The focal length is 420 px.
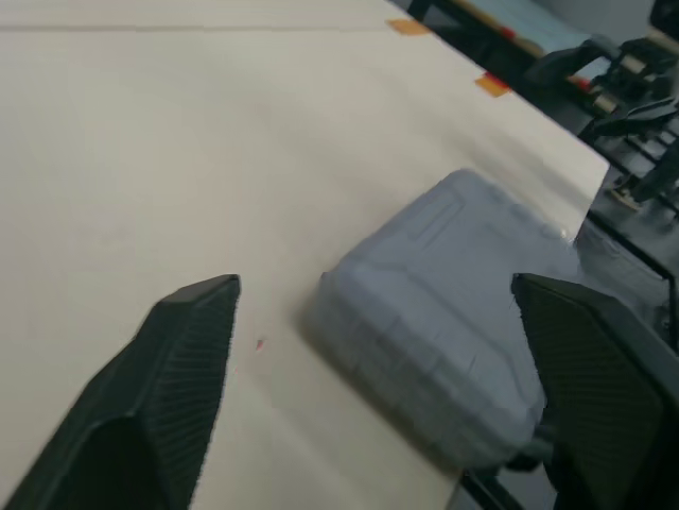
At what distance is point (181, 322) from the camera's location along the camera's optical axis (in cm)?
7.0

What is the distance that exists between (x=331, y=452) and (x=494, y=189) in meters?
0.22

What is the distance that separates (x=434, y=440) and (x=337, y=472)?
4.9 centimetres

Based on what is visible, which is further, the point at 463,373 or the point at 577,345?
the point at 463,373

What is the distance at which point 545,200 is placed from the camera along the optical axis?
459mm

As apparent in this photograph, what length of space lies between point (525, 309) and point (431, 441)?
11.7 cm

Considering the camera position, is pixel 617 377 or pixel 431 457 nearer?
pixel 617 377

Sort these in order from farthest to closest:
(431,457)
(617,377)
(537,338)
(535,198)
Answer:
(535,198), (431,457), (537,338), (617,377)

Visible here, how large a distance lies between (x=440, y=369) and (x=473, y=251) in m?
0.09

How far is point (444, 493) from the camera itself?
185 millimetres

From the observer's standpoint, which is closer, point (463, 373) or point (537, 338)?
point (537, 338)

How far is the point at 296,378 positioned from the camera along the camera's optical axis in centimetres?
18.7

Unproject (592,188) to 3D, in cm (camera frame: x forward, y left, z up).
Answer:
(55.6, -33.3, 9.2)

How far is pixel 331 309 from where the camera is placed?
0.19 m

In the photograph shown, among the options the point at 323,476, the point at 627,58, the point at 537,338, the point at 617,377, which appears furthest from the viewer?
the point at 627,58

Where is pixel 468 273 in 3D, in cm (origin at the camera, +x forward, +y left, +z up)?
(22.6, -6.7, -0.9)

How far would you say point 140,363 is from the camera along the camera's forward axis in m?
0.06

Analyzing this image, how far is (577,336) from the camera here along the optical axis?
75mm

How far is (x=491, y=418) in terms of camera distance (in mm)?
172

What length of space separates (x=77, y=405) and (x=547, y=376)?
3.32 inches

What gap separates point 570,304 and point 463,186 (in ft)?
0.74

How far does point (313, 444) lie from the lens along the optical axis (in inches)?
6.80

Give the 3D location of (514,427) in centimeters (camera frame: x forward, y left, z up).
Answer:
(17.2, -7.0, -7.0)
